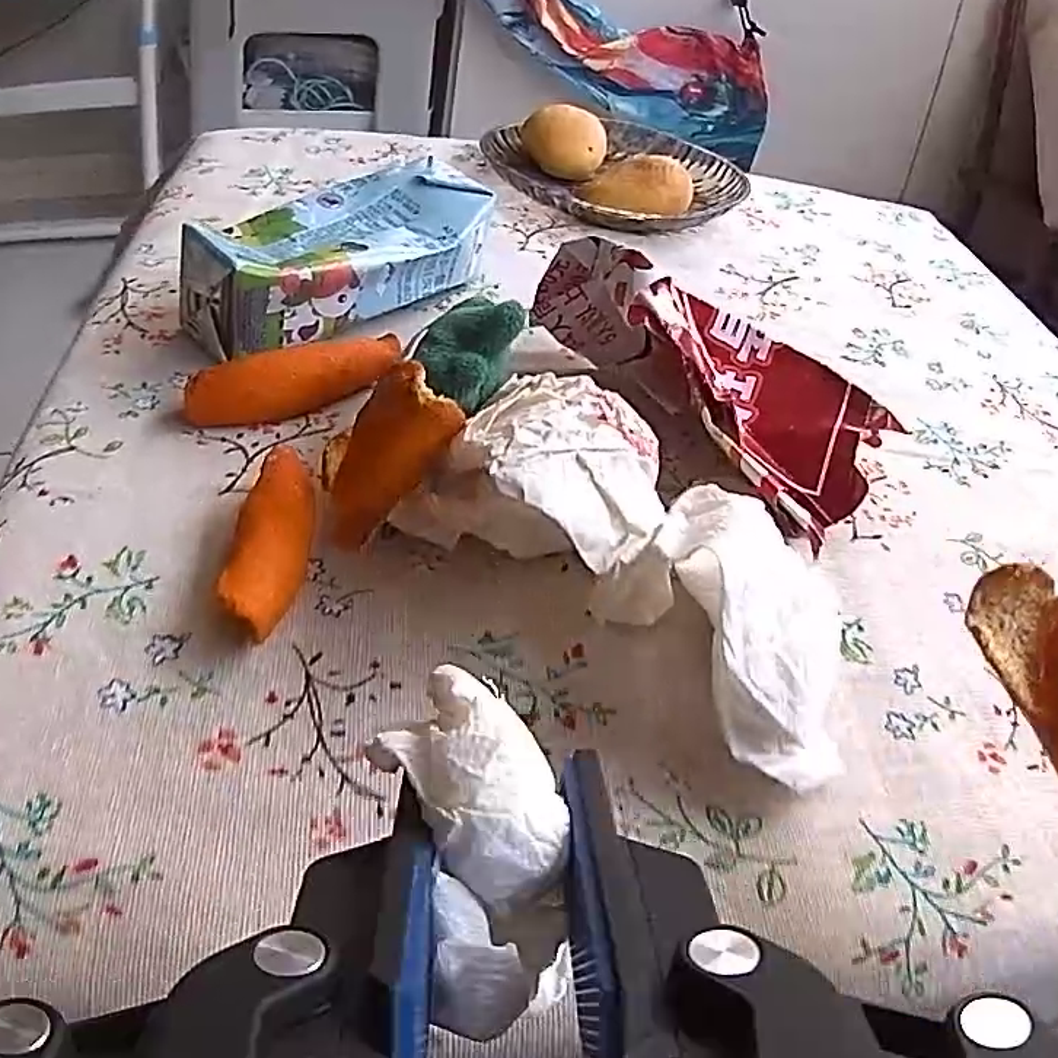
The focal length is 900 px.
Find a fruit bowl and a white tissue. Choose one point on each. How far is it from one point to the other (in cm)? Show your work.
Fruit bowl: pixel (716, 181), depth ≈ 48.2 cm
White tissue: pixel (773, 609), depth ≈ 20.4 cm
Gap across the image ≈ 24.0 cm
Depth gap = 48.2 − 20.4 = 27.8 cm
Total distance = √(gap across the image² + depth gap²) = √(24.0² + 27.8²) = 36.7 cm
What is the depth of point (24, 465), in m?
0.253
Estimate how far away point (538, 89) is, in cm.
118.6
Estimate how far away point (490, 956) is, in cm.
9.8
